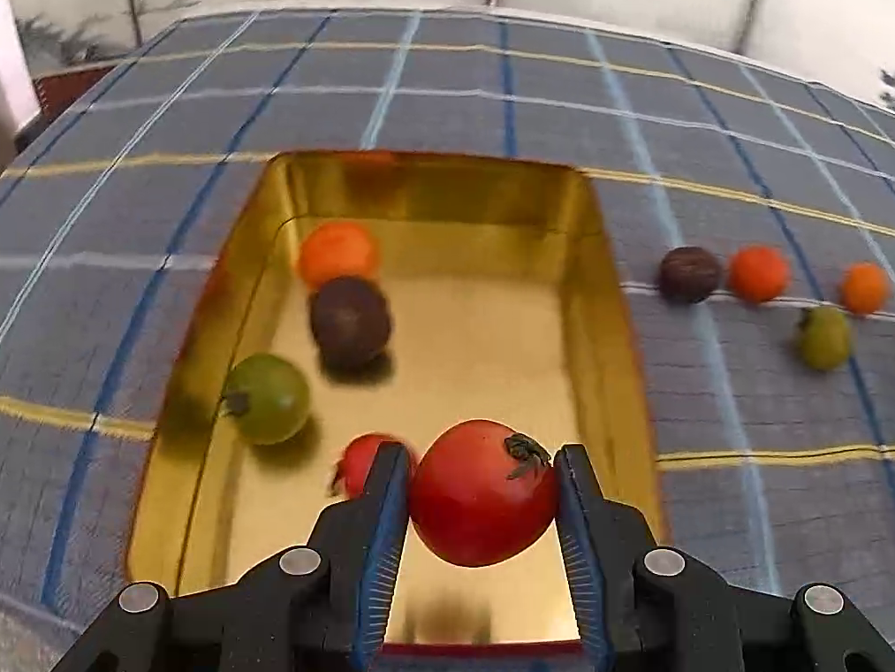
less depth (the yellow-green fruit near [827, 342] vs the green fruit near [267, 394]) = the green fruit
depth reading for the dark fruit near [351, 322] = 9.2 inches
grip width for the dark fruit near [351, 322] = 1.4 inches
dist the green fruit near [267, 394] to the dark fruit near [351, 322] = 2.0 inches
